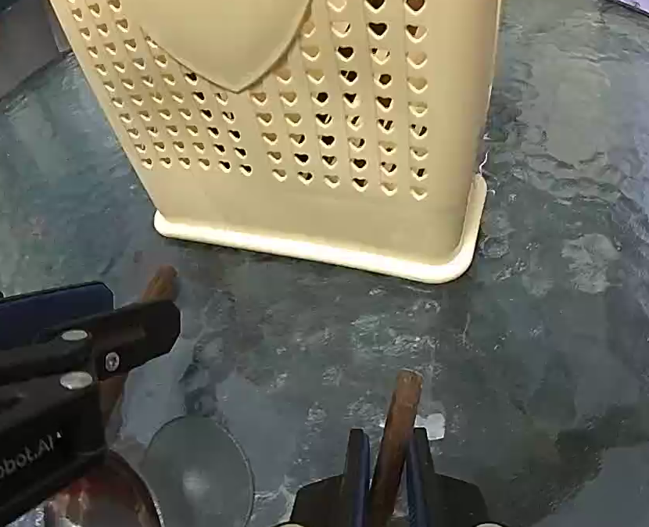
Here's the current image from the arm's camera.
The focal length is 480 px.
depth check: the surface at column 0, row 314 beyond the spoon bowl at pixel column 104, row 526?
yes
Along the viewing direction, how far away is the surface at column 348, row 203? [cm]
Maybe 15.4 centimetres.
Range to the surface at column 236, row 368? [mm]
Close to 156 millimetres.
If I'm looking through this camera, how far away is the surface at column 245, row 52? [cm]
11.9 centimetres from the camera.
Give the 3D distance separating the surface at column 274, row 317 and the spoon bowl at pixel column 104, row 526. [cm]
It's about 9.1 centimetres.
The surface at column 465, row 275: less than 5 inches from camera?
no
